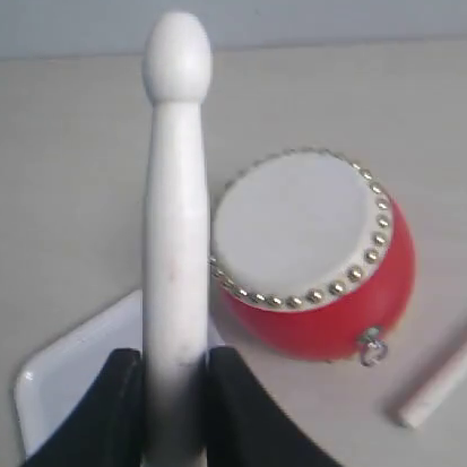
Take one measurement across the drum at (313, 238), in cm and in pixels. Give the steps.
Real span ≈ 15.1 cm
Edge pixels: (303, 359), (321, 149)
Span in pixels = √((321 − 303)² + (359 − 149)²) = 211 px
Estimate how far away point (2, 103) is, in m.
0.812
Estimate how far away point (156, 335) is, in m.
0.110
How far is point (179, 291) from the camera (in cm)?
10.9
